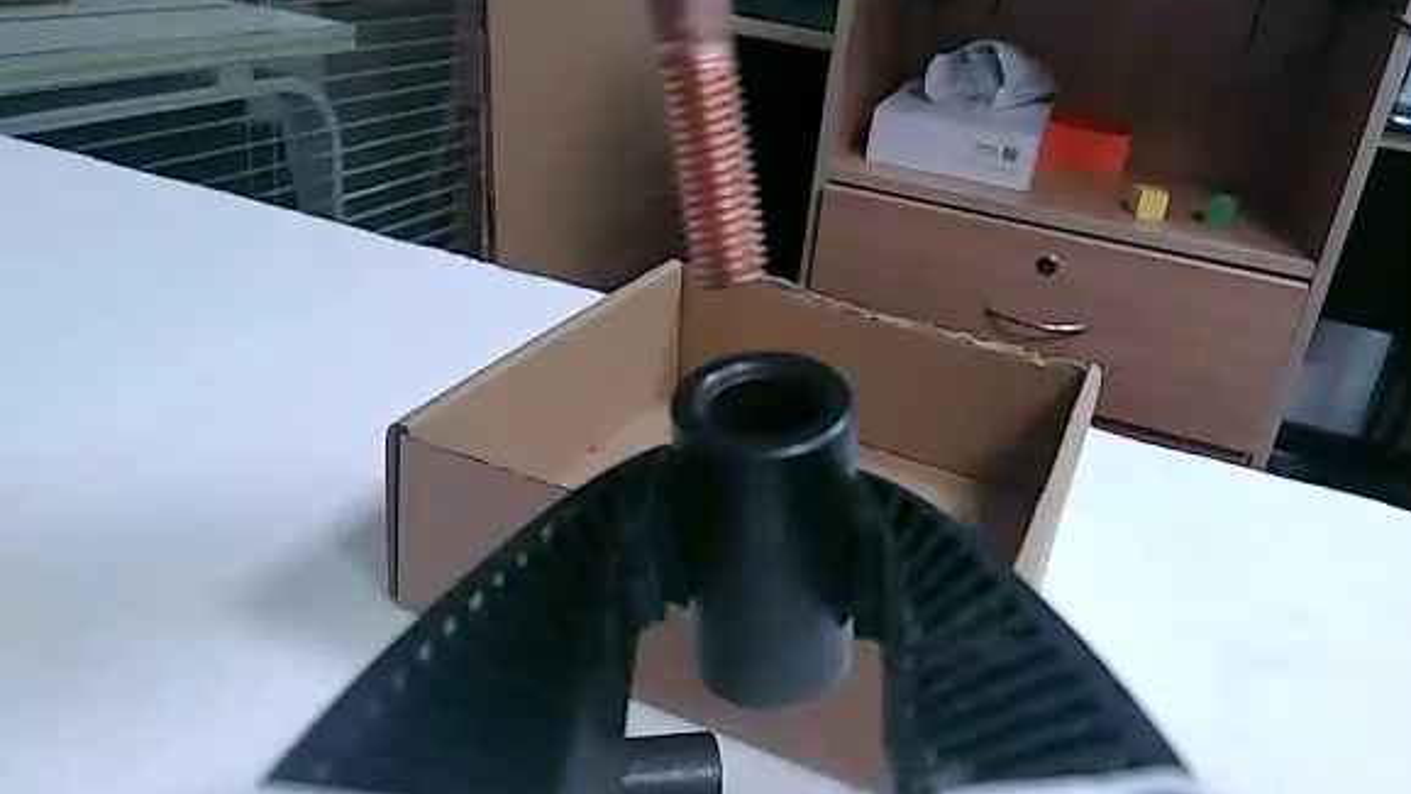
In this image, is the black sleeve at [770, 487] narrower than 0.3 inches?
No.
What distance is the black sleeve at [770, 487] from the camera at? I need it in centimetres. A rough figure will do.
12
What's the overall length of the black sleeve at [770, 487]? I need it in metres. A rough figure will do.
0.04
